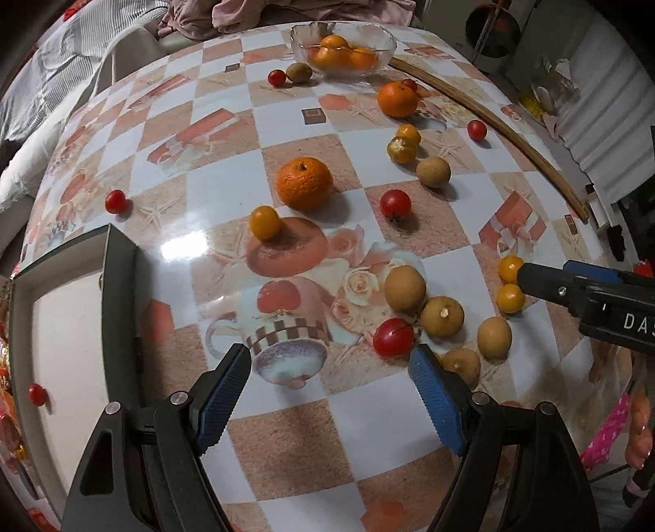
- How far off is the tray at x=119, y=286 from whoever took this picture? A rough figure will do.
- 125 millimetres
- Which sits further from the lens, pixel x=418, y=128 or the brown longan at x=464, y=364?
- pixel x=418, y=128
- If I'm looking through this camera, how far away is the checked tablecloth at x=286, y=446? A rough figure will do.
- 125 millimetres
- Pixel x=213, y=429 nearer to the lens than the loose orange at x=304, y=183?
- yep
- Tell me how far it is between the tray at x=119, y=286 and the checked tablecloth at x=286, y=446. A rough figure will do.
- 148 millimetres
